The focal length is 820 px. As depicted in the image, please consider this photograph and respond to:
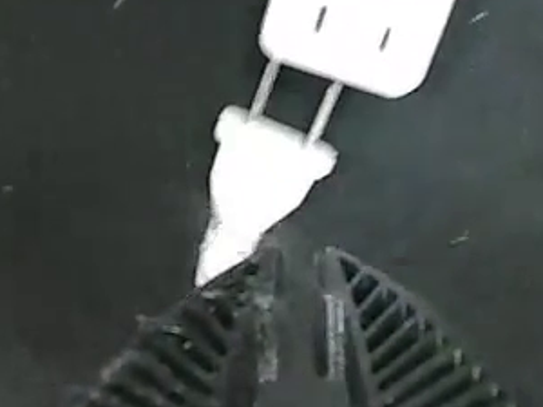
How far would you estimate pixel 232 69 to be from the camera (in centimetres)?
16.7

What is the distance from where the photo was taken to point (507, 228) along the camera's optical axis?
0.587 feet

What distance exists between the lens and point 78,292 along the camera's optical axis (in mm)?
193

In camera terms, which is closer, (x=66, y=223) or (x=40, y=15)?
(x=40, y=15)

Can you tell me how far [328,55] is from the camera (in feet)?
0.474

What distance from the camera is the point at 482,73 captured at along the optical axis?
0.535 ft

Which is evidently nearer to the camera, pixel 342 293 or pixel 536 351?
pixel 342 293

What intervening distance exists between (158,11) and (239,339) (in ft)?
0.256

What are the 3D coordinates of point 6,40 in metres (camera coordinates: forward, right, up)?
(0.168, -0.052, 0.032)

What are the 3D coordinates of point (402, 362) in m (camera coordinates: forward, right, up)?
(0.103, 0.016, -0.020)

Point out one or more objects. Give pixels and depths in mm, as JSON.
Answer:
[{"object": "white two-prong plug", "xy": [266, 165], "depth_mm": 171}]

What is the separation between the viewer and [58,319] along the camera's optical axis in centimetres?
19.7

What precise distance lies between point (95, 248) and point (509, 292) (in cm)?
9.4

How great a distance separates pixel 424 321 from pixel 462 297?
0.082 meters

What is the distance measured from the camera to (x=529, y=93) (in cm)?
16.4

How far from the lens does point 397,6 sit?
0.457ft

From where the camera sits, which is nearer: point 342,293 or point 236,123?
point 342,293
